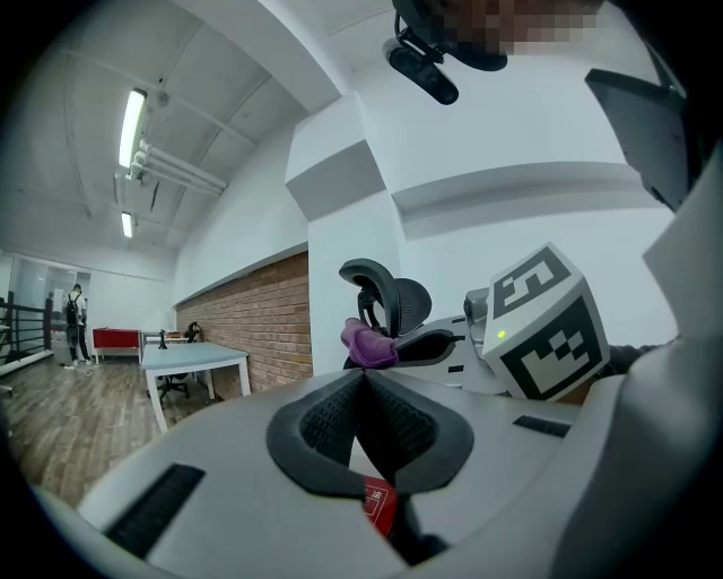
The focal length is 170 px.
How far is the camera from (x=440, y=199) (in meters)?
0.650

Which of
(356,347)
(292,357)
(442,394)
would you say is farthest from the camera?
(292,357)

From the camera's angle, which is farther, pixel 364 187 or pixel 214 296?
pixel 214 296

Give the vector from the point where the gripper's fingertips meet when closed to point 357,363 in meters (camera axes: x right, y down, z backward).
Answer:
(-0.008, 0.020, -0.041)

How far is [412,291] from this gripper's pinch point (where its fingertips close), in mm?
394

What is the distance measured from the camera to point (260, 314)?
119.0 centimetres

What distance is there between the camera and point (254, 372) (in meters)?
1.184

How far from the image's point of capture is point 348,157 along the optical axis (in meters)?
0.536

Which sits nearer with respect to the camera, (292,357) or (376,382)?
(376,382)

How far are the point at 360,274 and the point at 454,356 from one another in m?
0.181

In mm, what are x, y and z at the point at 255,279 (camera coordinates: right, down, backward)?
(-829, -48, -1261)

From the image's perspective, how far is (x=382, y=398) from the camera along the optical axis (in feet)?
0.273

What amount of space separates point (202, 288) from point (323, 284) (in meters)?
2.071

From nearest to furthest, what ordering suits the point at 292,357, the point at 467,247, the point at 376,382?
the point at 376,382 < the point at 467,247 < the point at 292,357

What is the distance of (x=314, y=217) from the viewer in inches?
29.52

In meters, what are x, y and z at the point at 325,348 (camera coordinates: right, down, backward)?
(-0.125, 0.248, -0.635)

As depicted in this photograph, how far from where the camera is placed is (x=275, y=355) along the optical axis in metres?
1.069

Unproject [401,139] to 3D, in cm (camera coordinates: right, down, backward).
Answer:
(19.6, -65.2, -60.5)

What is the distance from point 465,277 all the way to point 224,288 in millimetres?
2125

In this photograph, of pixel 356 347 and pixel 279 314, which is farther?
pixel 279 314

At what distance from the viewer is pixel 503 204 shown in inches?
21.01

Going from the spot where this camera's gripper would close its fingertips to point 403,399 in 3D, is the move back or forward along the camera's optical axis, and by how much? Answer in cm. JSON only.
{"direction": "back", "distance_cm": 4.2}

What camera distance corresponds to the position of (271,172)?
3.831ft

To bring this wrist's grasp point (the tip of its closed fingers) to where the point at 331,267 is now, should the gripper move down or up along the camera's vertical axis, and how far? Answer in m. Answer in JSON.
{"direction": "up", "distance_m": 0.127}

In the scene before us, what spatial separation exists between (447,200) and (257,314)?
144.8 cm

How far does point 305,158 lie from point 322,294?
591 mm

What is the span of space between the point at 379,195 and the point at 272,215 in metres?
0.795
